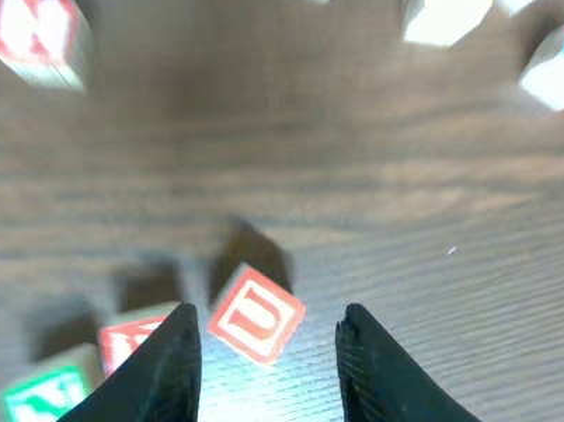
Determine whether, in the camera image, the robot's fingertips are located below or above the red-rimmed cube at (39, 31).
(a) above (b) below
(b) below
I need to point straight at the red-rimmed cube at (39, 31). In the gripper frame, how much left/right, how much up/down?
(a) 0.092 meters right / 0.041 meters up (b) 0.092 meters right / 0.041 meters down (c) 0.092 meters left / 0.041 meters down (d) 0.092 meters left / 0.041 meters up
(d) 0.092 meters left / 0.041 meters up
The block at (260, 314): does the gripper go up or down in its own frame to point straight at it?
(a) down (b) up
(a) down
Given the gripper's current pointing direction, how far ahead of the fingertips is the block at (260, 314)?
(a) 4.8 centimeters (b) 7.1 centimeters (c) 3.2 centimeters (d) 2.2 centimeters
(b) 7.1 centimeters
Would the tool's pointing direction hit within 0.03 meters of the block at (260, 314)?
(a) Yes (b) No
(b) No
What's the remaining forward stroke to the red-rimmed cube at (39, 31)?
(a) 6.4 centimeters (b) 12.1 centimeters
(b) 12.1 centimeters
